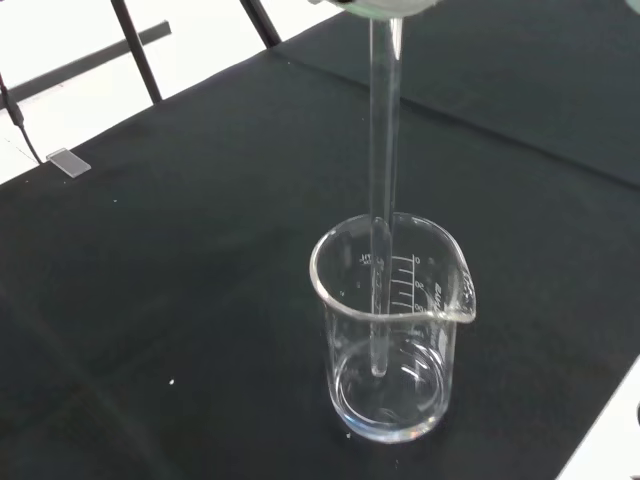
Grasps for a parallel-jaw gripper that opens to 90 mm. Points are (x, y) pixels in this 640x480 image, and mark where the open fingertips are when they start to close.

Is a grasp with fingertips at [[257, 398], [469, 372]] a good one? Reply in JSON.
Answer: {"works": false, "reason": "slips"}

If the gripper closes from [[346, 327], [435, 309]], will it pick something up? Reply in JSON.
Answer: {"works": false, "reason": "too_narrow"}

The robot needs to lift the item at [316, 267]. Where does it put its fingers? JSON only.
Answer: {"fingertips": [[298, 329], [484, 330]]}

